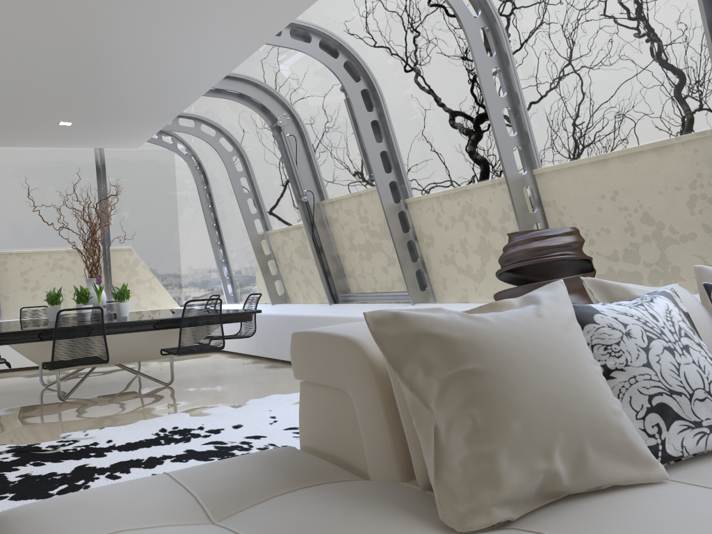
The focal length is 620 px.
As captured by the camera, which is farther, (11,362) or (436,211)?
(11,362)

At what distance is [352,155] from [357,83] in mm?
908

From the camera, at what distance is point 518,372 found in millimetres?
1389

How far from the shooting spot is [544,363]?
1.41 m

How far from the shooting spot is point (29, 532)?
138 cm

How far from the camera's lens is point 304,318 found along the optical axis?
7200 mm

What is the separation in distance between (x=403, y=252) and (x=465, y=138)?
129 cm

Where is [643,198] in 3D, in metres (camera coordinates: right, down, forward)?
(1.86, -0.44, 3.98)

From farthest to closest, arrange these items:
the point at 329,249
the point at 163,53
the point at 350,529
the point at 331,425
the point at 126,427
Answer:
the point at 329,249 > the point at 163,53 > the point at 126,427 > the point at 331,425 > the point at 350,529

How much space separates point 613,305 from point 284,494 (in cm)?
105

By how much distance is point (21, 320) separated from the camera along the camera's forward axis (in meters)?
7.34

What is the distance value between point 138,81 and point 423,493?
508 centimetres

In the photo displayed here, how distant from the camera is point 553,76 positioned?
4286 mm

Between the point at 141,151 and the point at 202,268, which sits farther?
the point at 202,268

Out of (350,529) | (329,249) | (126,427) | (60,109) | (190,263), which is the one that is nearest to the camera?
(350,529)

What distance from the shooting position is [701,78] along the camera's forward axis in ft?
11.6

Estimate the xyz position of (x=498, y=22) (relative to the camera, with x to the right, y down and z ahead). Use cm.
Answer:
(103, -177, 445)

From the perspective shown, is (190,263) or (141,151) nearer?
(141,151)

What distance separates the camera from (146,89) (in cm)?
577

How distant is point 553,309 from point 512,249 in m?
2.11

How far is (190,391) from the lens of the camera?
241 inches

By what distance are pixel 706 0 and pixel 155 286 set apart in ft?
27.6

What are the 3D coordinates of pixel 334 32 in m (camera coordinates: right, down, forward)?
(-0.19, -2.08, 5.46)
